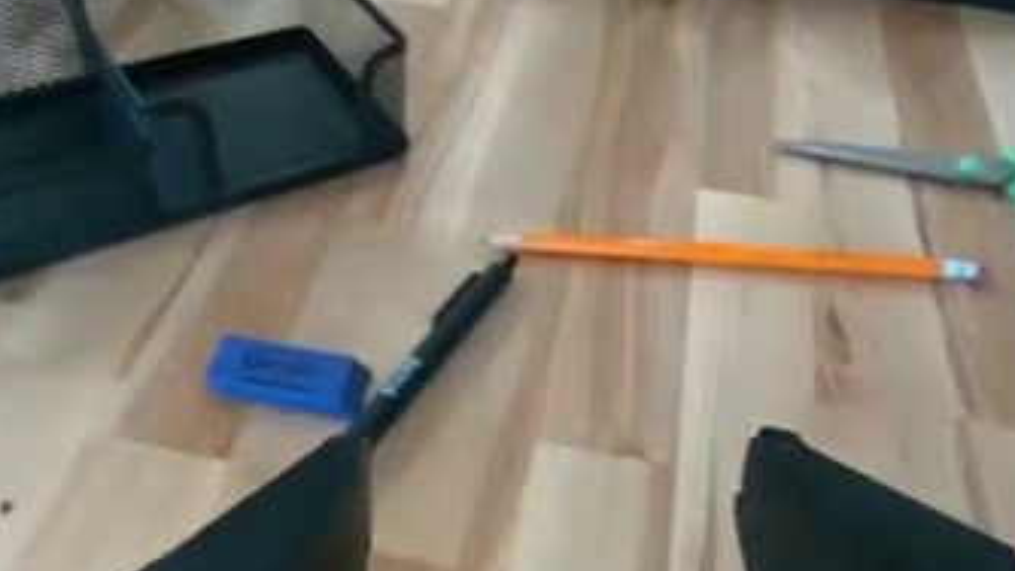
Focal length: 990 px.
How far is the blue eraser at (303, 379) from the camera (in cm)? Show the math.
True size ~ 5.0 cm
Edges: (210, 362), (365, 391)
Apparent size = sqrt((365 - 210)**2 + (391 - 362)**2) = 158 px
Distance from the camera = focal length * true size / apparent size = 990 * 5.0 / 158 = 31.3 cm
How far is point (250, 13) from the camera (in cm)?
45.2
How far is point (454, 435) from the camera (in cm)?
30.0
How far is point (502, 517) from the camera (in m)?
0.280
